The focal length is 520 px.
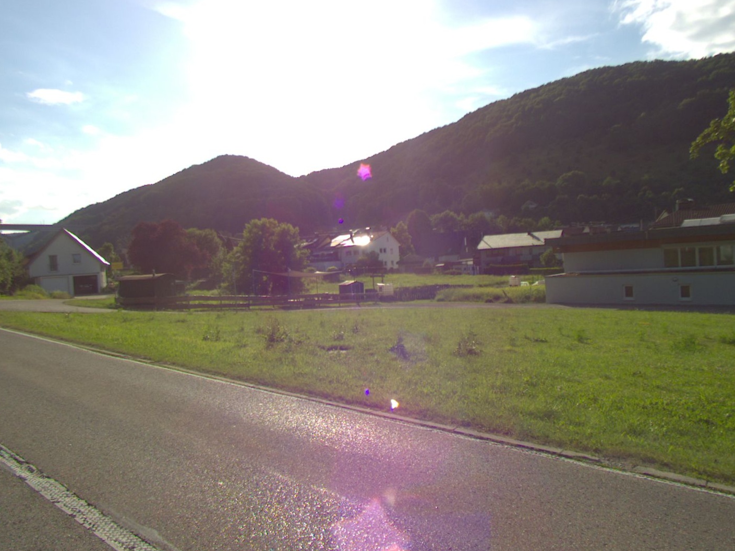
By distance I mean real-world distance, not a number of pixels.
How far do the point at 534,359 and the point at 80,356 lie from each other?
8.51m

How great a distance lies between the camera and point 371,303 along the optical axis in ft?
136

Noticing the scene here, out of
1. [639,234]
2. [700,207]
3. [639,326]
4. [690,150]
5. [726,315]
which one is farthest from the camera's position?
[700,207]

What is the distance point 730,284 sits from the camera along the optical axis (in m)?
31.3

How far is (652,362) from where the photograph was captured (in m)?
10.4

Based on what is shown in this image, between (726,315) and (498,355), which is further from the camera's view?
(726,315)

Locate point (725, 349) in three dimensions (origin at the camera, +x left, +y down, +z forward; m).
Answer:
(-9.31, 1.87, 14.04)

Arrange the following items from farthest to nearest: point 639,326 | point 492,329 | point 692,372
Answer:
1. point 639,326
2. point 492,329
3. point 692,372

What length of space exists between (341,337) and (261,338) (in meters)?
1.99

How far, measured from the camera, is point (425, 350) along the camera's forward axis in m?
11.5

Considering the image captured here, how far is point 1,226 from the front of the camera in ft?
173

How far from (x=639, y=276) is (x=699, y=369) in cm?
2739

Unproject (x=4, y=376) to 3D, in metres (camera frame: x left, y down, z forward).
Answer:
(5.16, 1.39, 7.18)

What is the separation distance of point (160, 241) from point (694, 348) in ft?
226

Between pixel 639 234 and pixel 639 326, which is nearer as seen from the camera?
pixel 639 326

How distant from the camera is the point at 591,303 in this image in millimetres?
36550

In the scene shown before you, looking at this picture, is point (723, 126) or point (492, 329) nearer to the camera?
point (723, 126)

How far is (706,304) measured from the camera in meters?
32.2

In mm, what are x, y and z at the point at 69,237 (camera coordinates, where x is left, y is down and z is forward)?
(39014, -4795, 66280)

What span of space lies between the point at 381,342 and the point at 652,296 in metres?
27.9

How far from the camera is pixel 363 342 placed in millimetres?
11948

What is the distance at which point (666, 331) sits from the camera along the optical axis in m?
17.5

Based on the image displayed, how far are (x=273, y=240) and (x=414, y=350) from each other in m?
53.3
